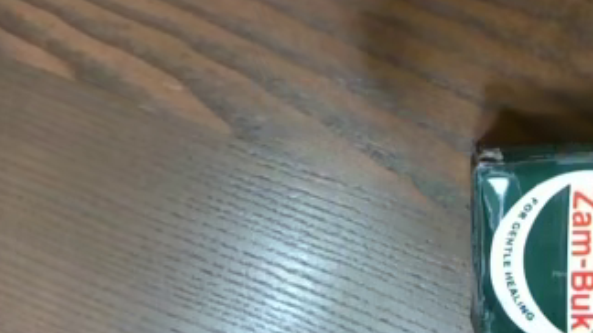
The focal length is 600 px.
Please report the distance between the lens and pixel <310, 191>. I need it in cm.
20.8 cm
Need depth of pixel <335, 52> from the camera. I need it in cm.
19.7 cm
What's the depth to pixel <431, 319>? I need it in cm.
20.6 cm
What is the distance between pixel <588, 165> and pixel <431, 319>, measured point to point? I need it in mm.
79 mm
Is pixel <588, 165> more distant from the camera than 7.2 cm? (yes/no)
Yes
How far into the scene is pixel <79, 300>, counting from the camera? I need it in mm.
237 mm
